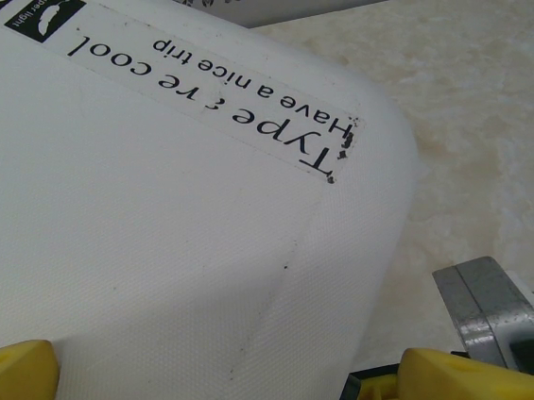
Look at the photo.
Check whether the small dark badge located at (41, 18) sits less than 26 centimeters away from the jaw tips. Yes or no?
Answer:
yes
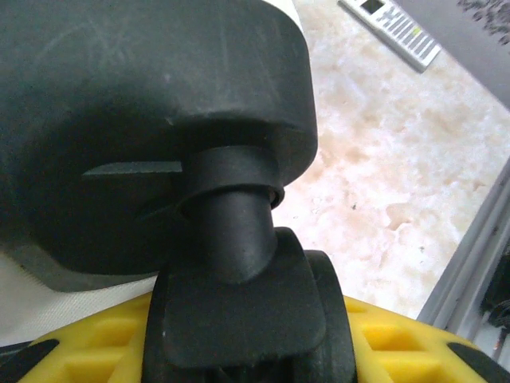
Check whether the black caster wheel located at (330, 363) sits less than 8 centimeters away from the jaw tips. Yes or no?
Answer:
yes
